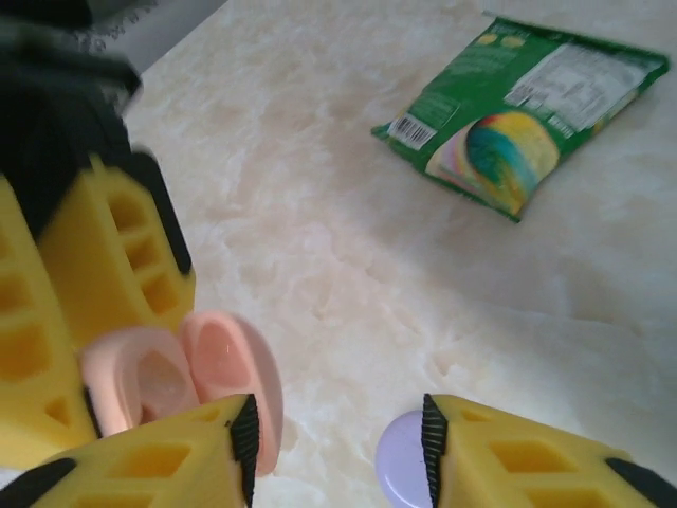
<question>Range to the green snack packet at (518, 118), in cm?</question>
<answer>About 26.4 cm from the camera.</answer>
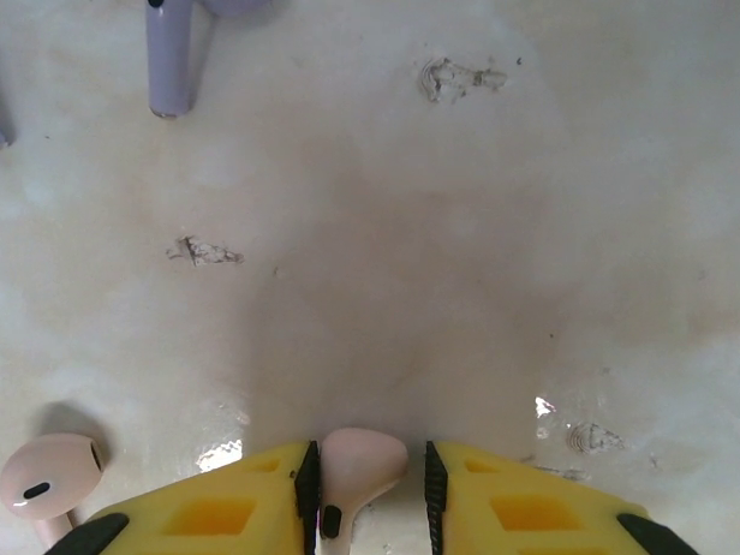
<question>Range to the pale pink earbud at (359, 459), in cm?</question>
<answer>About 8.7 cm from the camera.</answer>
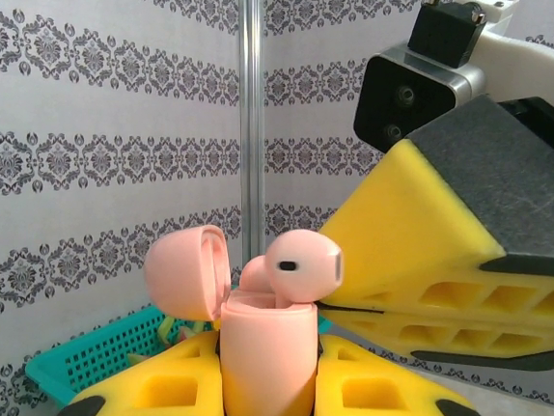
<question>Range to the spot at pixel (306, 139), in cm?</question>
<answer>About 74.8 cm from the camera.</answer>
